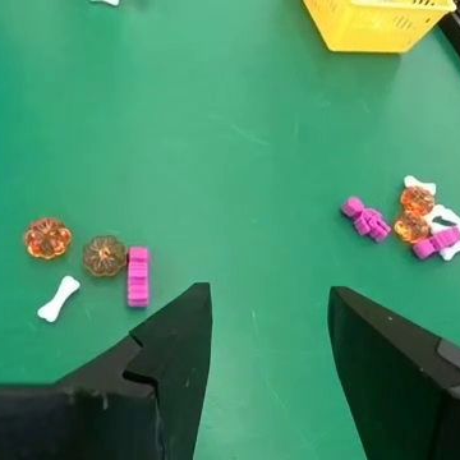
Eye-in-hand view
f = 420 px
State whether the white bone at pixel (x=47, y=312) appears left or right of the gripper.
Left
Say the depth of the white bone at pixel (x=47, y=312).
21.3 cm
